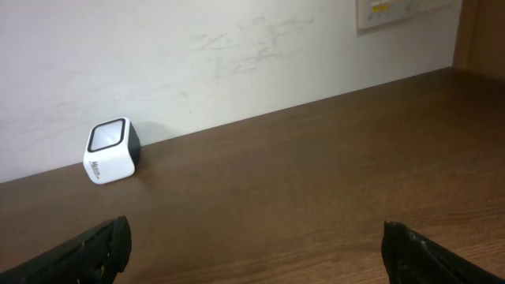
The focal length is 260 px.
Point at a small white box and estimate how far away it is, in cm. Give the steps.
Pixel: (113, 147)
Edges: (84, 158), (139, 142)
Span in pixels = sqrt((139 - 84)^2 + (158 - 142)^2) = 57 px
Actual span ≈ 11.5 cm
Depth = focal length * actual span / span in pixels = 260 * 11.5 / 57 = 52.5 cm
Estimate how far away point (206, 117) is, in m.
0.625
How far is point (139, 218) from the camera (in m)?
0.396
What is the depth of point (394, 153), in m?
0.395
